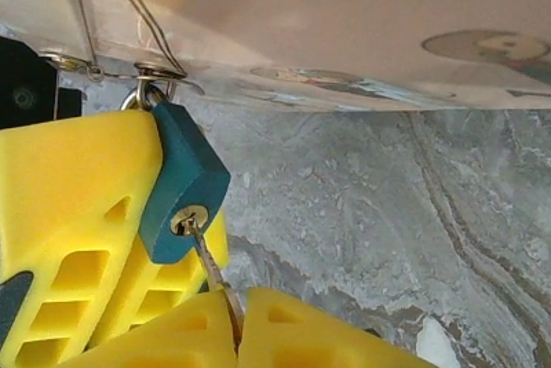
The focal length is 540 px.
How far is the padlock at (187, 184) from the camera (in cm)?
10.8
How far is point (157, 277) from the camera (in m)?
0.123
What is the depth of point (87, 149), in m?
0.110
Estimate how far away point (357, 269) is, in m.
0.213
